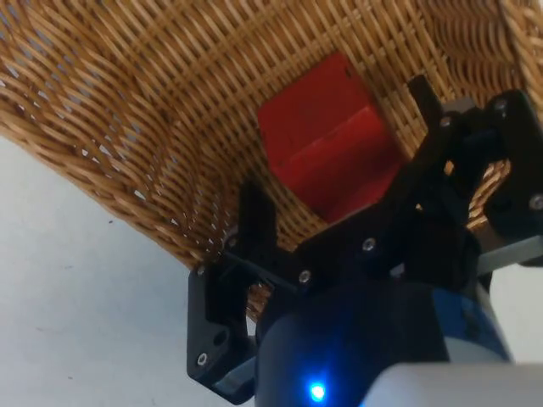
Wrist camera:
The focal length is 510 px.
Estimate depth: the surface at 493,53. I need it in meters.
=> ~0.213 m
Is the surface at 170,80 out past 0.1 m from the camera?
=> Yes
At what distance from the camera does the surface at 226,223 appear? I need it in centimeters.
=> ~28.0 cm
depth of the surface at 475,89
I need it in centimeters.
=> ~25.3 cm
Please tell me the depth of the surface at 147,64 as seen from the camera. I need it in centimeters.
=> ~23.7 cm
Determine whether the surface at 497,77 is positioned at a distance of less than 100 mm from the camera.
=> No
